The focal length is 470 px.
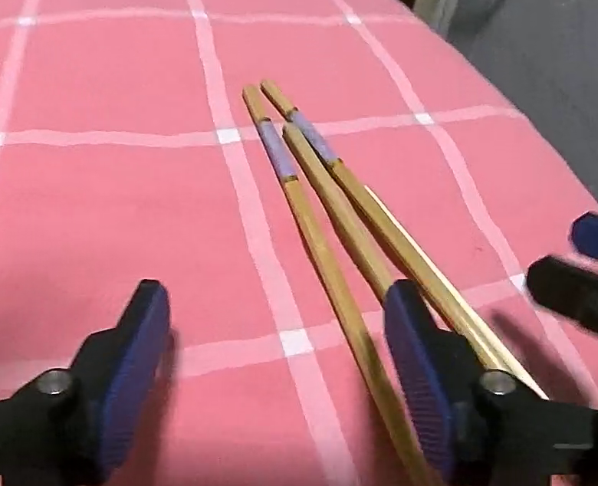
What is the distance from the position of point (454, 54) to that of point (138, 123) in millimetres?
227

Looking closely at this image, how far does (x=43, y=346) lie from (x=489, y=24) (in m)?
0.97

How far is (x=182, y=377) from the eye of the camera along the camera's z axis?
138 mm

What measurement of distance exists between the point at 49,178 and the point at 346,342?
0.13 m

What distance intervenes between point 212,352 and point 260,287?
0.03 metres

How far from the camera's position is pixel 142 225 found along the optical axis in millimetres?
166

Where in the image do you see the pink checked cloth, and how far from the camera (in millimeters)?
(87, 191), 168 millimeters

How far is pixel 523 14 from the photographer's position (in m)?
0.75

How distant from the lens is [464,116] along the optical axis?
0.25m

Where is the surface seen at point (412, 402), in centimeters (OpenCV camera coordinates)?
(2.6, 3.7, 10.1)

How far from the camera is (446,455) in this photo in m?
0.07

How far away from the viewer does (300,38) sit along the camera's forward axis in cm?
26.5

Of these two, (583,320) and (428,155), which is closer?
(583,320)

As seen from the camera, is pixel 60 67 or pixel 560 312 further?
pixel 60 67

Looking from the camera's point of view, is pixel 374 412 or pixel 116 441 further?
pixel 374 412

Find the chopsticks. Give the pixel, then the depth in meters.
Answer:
(347, 221), 0.186 meters

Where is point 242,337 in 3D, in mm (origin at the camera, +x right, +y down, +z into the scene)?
(-18, 31, 151)

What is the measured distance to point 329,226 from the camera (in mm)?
190

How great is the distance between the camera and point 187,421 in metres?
0.13
